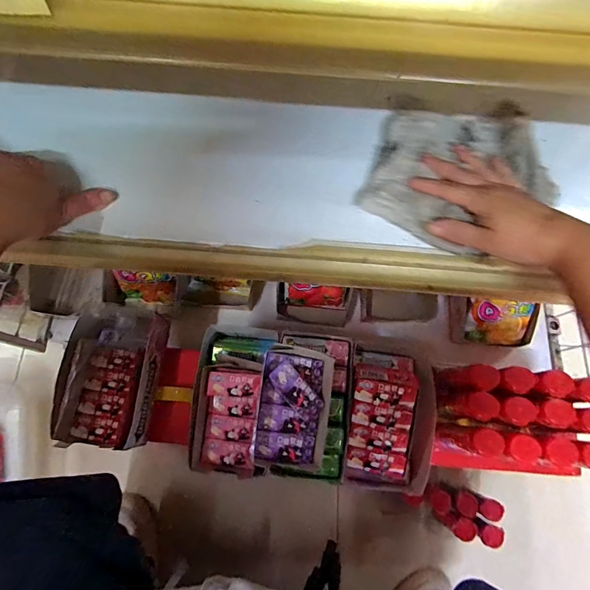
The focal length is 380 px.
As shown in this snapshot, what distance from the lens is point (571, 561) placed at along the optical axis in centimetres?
58.3

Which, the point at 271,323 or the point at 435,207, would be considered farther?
the point at 271,323

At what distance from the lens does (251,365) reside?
0.457 m

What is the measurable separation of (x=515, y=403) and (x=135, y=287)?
1.769 ft

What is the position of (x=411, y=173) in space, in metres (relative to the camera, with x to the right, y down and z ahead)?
(0.114, -0.118, 0.367)

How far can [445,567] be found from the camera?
0.617 meters

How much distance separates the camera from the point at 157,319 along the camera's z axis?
0.468 metres

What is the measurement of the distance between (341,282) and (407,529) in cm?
51.1

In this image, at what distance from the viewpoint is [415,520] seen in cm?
65.1

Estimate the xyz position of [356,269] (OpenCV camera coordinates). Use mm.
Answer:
(60, -25, 367)

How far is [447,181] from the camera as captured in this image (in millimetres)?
360

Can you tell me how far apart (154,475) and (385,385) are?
0.478 meters

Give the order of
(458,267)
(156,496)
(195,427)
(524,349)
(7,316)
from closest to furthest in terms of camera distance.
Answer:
(458,267) → (195,427) → (7,316) → (524,349) → (156,496)

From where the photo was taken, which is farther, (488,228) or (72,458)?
(72,458)

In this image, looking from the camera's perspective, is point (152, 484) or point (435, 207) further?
point (152, 484)

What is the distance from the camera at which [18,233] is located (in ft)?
0.977

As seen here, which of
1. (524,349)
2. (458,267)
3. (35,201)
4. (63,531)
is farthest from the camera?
(524,349)

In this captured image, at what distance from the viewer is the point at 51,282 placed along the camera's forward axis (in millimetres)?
585

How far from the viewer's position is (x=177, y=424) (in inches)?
20.52

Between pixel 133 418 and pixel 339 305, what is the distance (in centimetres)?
32.6

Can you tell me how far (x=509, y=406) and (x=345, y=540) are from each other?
399 mm

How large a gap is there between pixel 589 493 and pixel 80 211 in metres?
0.808

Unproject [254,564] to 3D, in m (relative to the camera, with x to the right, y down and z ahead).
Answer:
(-0.067, 0.443, 0.622)
